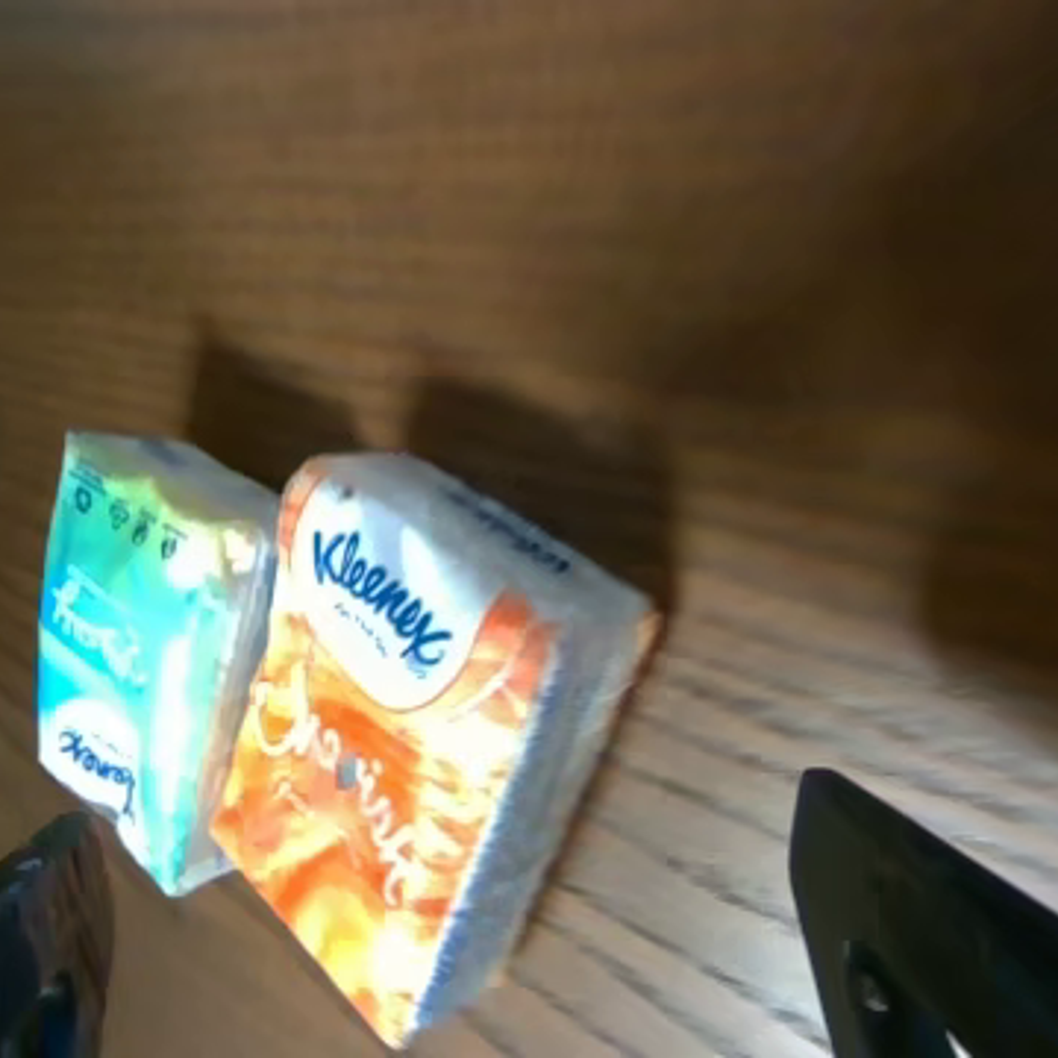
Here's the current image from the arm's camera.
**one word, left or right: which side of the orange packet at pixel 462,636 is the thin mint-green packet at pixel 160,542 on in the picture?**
left

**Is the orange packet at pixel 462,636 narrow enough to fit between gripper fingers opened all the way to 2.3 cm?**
nope

